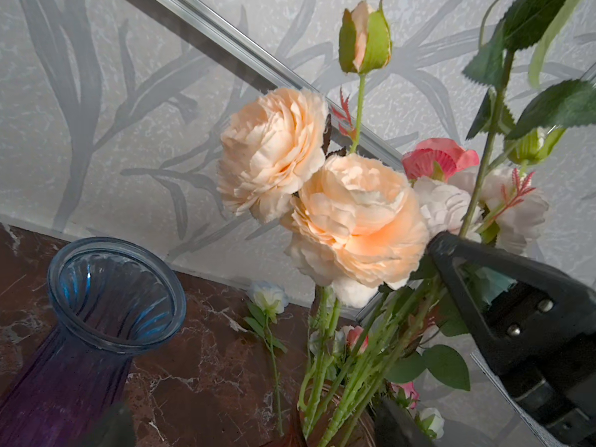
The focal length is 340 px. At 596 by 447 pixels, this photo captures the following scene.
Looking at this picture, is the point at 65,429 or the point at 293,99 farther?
the point at 65,429

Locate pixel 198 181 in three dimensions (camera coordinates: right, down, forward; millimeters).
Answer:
(-184, -71, 598)

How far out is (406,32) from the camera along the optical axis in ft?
1.96

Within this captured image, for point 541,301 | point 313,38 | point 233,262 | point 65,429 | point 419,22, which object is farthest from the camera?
point 233,262

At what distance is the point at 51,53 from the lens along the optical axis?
407 millimetres

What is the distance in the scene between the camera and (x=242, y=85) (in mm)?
536

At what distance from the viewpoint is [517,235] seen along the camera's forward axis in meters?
0.26

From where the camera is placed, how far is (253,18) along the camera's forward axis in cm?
49.0

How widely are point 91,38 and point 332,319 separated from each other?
459 millimetres

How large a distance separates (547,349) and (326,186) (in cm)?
14.7

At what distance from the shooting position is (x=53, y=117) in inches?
17.56

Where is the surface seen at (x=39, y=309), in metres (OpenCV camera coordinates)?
(-0.339, 0.106, 0.400)

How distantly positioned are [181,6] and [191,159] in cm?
22.3

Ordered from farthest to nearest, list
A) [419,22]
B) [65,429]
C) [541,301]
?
[419,22]
[65,429]
[541,301]

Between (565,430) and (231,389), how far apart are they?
0.43 meters

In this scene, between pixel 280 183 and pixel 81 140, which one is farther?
pixel 81 140

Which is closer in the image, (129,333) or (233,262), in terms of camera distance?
(129,333)

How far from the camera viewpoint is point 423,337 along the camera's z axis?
0.968ft

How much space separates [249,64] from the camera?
48.0cm

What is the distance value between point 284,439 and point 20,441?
214mm

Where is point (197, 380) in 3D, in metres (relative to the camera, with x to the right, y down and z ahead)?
(-0.151, 0.219, 0.484)

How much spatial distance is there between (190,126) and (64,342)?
15.37 inches

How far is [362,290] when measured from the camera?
0.609 ft
